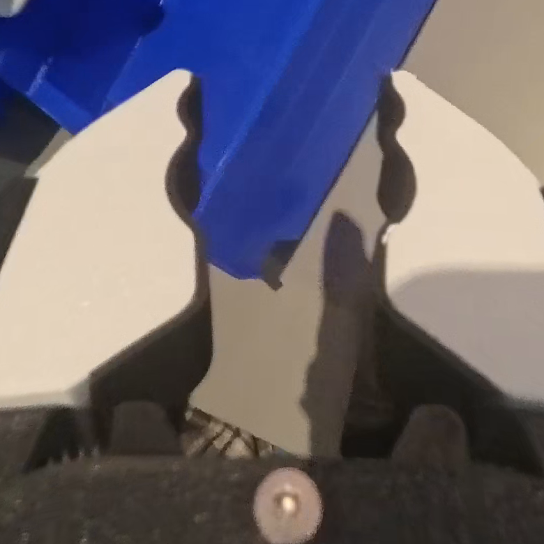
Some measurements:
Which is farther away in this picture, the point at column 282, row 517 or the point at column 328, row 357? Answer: The point at column 328, row 357.
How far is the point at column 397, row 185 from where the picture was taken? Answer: About 9.7 centimeters.
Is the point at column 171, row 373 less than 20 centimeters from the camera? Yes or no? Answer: Yes.
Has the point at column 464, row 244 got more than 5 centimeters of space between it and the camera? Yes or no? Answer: Yes.
